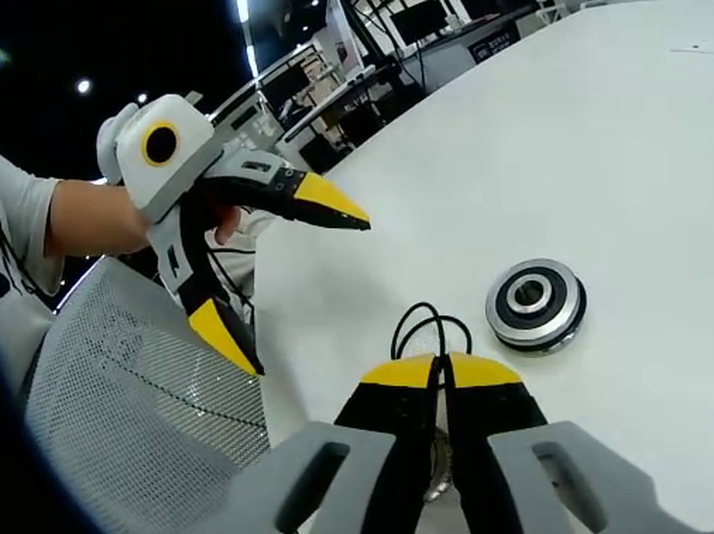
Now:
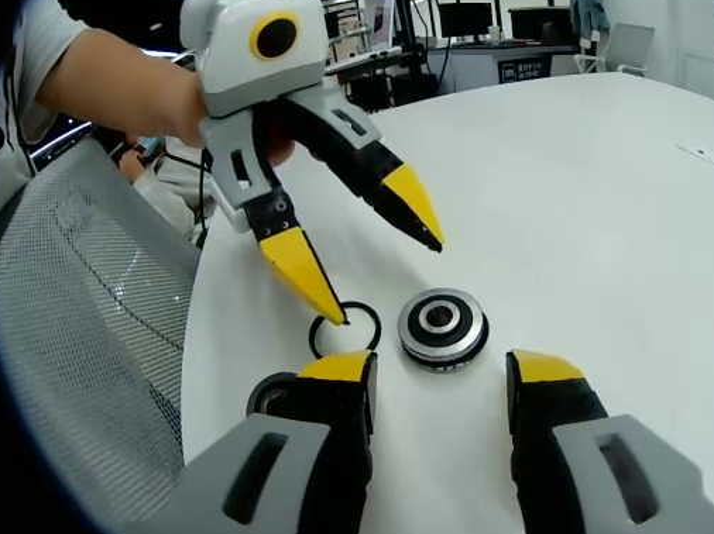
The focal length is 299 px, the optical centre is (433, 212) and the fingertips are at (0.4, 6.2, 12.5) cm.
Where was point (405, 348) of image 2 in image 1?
[500, 338]
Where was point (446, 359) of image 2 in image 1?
[550, 338]
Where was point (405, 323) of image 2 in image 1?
[494, 311]
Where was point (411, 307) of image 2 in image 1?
[496, 293]
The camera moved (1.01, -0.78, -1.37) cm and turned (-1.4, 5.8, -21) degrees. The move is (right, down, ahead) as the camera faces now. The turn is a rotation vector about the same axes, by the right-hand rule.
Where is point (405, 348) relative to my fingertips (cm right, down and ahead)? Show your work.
Same point in image 1: (500, 338)
Lens distortion: too large to triangulate
Estimated depth ≈ 13.4 cm
Right of the camera ≈ -1.3 cm
Down from the camera ≈ 6.6 cm
From the fingertips = (right, down, depth) − fingertips = (-1.3, 6.6, 13.4) − (0.4, 6.2, 12.5) = (-1.7, 0.4, 0.9) cm
Between the fingers? maybe
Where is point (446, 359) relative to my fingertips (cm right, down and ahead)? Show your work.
Same point in image 1: (550, 338)
Lens distortion: too large to triangulate
Estimated depth ≈ 12.3 cm
Right of the camera ≈ 0.6 cm
Down from the camera ≈ 6.6 cm
From the fingertips = (right, down, depth) − fingertips = (0.6, 6.6, 12.3) − (0.4, 6.2, 12.5) = (0.2, 0.4, -0.2) cm
Between the fingers? yes
